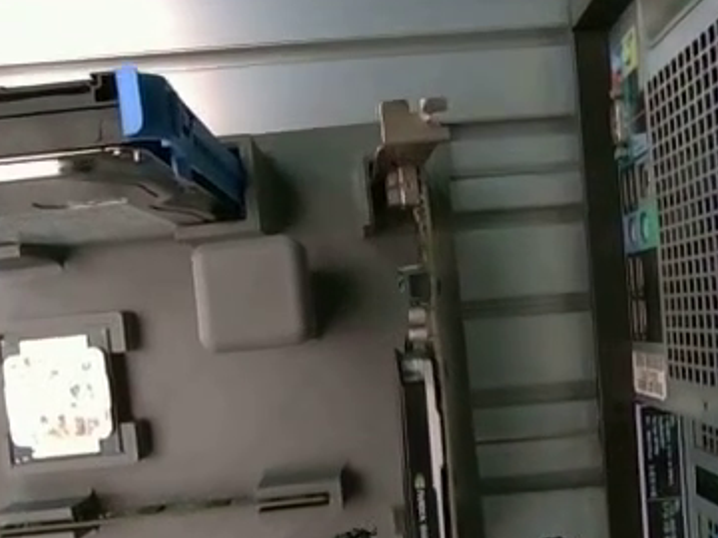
the spot at pixel (166,395) vs the gpu seen at (425,467), which is further away
Answer: the spot at pixel (166,395)
What's the z-distance of the spot at pixel (32,279) from the camera?
Answer: about 34.6 cm
Please compute the straight-line distance between the spot at pixel (166,395) and the gpu seen at (425,467).
Answer: about 13.3 cm
Please determine whether the spot at pixel (639,407) is closer to the camera than the silvery bracket seen at (403,146). Return a boolean.
Answer: false
Say whether the spot at pixel (695,403) sits closer to the lens than the spot at pixel (359,260) does. Return a boolean.
Answer: true
Could you work out the distance between the silvery bracket seen at (403,146) and the spot at pixel (180,393)?
Answer: about 16.9 cm
